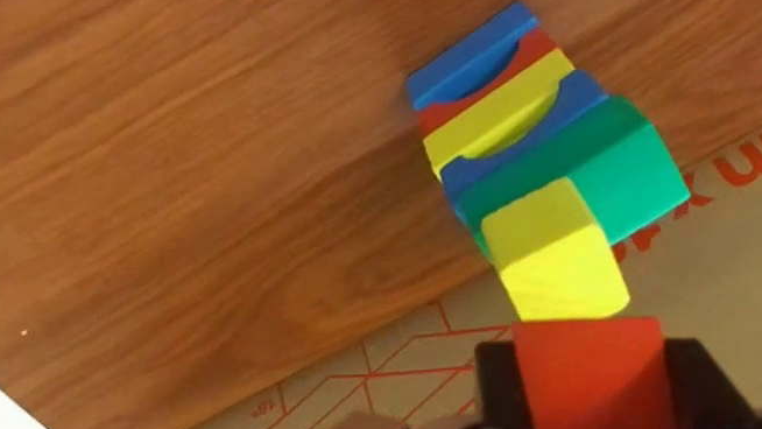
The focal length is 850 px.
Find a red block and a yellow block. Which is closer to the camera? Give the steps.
Red block: pixel (592, 365), depth ≈ 16.4 cm
Yellow block: pixel (545, 237), depth ≈ 23.0 cm
Comparison: 16.4 < 23.0
Closer to the camera: red block
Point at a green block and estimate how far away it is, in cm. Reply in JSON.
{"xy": [608, 149], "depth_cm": 24.6}
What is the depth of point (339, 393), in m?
0.455
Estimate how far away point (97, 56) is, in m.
0.343
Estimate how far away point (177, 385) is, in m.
0.448
